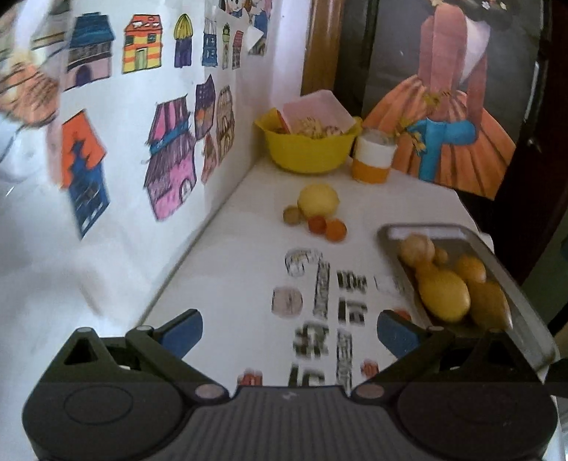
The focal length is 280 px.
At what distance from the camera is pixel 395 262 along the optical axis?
0.328 meters

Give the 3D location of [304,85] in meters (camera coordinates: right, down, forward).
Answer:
(0.046, -0.335, 0.565)

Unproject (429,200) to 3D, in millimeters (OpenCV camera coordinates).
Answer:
(300, -65, 510)

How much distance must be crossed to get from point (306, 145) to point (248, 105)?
0.414 ft

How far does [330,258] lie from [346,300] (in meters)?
0.070

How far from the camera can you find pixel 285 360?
21.9cm

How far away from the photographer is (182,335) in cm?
11.1

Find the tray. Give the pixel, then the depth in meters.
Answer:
(516,292), 0.279 meters

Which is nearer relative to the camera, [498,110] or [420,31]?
[420,31]

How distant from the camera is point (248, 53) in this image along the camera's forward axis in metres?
0.374

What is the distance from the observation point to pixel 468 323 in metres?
0.256

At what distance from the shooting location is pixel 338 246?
1.182 feet

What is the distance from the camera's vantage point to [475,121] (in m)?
0.680

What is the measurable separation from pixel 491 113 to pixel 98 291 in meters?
1.043

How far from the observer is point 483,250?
14.14 inches

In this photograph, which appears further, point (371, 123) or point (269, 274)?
point (371, 123)

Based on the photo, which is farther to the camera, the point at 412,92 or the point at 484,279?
the point at 412,92
